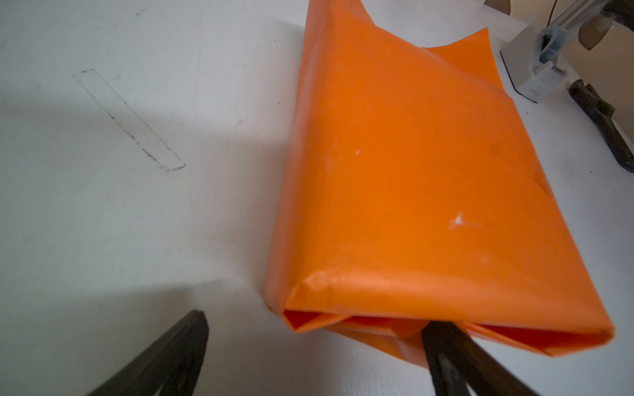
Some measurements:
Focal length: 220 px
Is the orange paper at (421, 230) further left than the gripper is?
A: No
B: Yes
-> A
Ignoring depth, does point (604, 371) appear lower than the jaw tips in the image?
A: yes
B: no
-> A
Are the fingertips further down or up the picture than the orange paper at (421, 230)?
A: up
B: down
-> B
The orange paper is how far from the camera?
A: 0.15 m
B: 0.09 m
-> B
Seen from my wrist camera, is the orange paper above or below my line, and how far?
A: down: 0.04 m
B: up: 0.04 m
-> B
